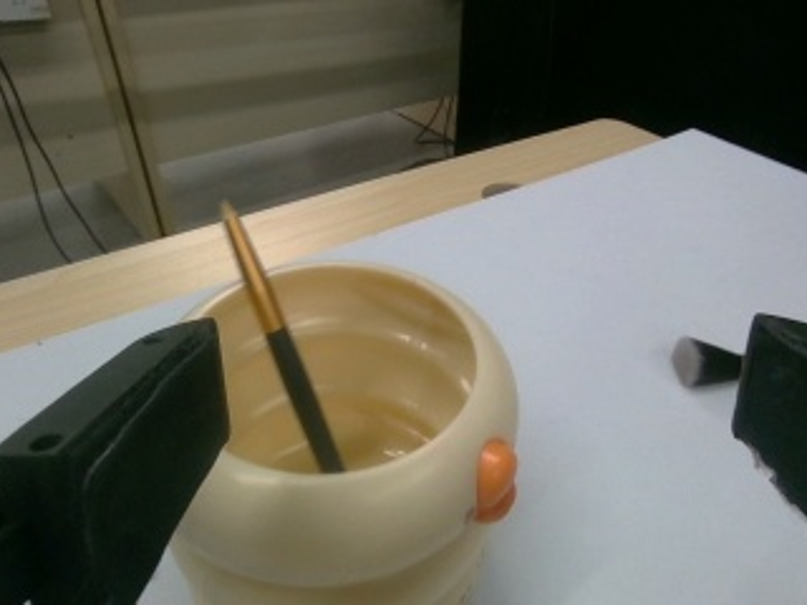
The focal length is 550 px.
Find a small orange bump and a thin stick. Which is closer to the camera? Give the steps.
Small orange bump: at (498, 462), depth ≈ 12.9 cm
Thin stick: at (258, 283), depth ≈ 16.1 cm
Comparison: 12.9 < 16.1
Answer: small orange bump
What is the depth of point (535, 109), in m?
1.486
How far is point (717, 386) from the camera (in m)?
0.283
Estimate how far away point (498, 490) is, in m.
0.130
